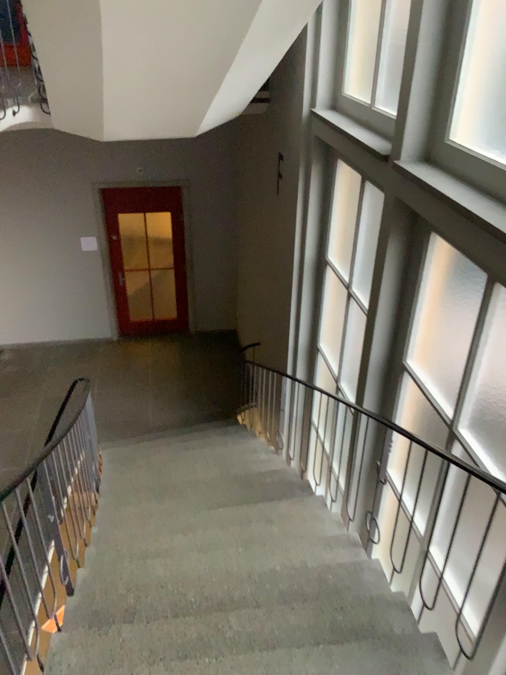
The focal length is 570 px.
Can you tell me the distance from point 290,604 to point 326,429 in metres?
1.71

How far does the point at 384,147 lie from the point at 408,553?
7.12ft

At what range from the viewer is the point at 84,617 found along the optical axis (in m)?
2.58

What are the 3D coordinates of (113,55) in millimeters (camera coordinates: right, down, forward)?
(-771, -1527, 3152)

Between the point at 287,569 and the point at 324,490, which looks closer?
the point at 287,569

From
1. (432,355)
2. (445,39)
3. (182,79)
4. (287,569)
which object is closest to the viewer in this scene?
(445,39)

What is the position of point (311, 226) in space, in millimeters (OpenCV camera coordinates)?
(498, -871, 4777)

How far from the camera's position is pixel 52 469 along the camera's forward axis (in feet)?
9.49

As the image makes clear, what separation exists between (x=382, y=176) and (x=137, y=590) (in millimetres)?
2526

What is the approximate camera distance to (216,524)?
12.3 ft

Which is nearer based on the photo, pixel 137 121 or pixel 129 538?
pixel 129 538

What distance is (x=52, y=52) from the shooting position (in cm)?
320

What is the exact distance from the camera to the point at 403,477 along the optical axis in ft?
10.4

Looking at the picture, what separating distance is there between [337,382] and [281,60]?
253 cm

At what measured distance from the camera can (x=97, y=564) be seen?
3.14 meters

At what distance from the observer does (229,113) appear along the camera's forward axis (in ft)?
14.2

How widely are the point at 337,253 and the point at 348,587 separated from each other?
9.51ft

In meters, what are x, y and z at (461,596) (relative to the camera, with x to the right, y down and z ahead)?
(0.87, 1.10, 2.35)

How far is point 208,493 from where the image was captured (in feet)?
14.6

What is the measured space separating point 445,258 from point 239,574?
1985 mm

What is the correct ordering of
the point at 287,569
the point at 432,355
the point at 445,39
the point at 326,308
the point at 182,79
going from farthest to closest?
the point at 326,308
the point at 182,79
the point at 432,355
the point at 287,569
the point at 445,39

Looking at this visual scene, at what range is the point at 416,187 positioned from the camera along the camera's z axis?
8.99ft

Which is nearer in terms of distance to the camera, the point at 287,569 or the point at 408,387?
the point at 287,569
